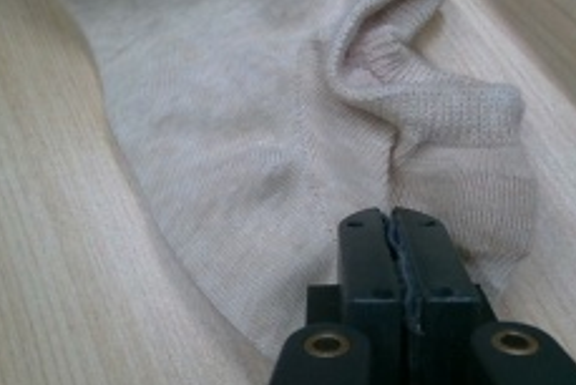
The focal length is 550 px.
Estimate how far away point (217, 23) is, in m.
0.14
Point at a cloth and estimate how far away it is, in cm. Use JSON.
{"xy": [290, 122], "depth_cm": 11.8}
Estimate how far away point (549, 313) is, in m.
0.11
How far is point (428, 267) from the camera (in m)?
0.07
